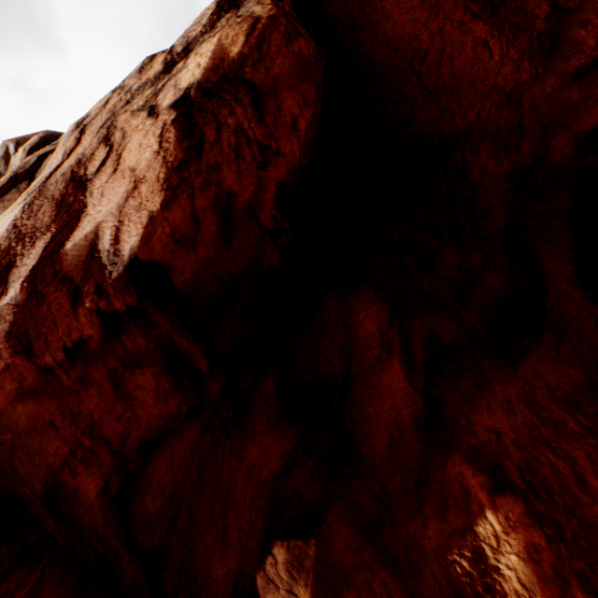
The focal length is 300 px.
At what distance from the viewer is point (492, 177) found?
385 centimetres

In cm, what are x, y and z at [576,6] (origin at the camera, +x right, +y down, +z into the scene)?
(373, -394, 402)

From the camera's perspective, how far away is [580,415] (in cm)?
254

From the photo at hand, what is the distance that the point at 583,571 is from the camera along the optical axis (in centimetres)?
194

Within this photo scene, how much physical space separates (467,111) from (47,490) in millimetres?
6738

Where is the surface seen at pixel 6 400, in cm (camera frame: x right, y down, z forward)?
(-288, 100, 294)

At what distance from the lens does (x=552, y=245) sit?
122 inches

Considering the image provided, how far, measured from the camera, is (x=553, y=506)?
2.13m

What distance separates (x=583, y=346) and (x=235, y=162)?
3834 millimetres

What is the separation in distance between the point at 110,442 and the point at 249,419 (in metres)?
1.46

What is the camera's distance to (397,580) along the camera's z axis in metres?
2.15

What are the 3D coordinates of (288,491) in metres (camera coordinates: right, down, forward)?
(-0.09, 1.66, 2.57)

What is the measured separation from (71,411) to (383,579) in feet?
10.4

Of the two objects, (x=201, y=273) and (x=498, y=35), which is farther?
(x=498, y=35)

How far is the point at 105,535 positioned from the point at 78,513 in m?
0.36

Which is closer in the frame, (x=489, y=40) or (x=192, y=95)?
(x=192, y=95)

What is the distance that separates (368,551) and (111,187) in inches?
167

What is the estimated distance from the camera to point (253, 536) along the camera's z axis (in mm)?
2480

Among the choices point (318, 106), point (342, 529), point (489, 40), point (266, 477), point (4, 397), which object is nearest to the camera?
point (342, 529)

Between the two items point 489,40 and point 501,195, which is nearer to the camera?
point 501,195

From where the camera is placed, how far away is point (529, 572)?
1.87 metres

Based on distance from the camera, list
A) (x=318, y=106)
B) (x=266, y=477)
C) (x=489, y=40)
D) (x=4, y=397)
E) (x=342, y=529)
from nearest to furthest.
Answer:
(x=342, y=529), (x=266, y=477), (x=4, y=397), (x=318, y=106), (x=489, y=40)

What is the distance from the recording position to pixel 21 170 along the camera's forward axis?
6.15 m
